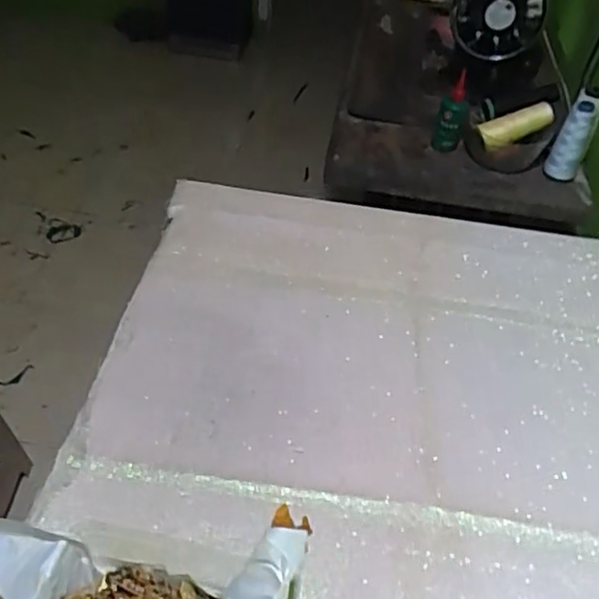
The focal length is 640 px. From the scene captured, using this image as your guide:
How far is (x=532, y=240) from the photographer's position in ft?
2.713

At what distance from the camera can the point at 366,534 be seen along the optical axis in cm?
53.9

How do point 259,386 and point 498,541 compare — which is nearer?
point 498,541

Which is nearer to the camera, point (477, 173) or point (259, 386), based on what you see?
point (259, 386)

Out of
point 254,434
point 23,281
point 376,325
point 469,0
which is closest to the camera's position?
point 254,434

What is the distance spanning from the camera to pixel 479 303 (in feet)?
2.470

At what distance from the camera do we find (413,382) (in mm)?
672

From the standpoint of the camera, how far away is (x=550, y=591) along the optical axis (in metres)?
0.522

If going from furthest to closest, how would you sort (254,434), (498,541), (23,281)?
(23,281), (254,434), (498,541)

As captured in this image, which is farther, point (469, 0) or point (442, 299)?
point (469, 0)

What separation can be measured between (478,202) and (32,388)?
42.91 inches

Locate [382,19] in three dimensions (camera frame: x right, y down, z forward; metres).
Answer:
(0.150, -0.506, 1.174)

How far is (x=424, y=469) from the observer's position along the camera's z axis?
59.4cm

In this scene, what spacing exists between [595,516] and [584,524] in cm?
1.4

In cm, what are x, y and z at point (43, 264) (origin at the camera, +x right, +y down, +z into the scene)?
(-71.4, -9.8, 178.0)

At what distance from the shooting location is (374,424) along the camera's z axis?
62.6 centimetres

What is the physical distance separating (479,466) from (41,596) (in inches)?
15.12

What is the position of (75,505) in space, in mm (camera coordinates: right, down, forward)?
(-194, 178, 551)

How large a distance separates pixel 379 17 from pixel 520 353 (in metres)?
0.770

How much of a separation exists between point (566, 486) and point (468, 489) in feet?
0.297

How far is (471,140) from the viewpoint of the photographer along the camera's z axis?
3.107 feet

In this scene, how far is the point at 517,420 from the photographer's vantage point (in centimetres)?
63.2

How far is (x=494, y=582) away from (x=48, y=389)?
3.965 feet
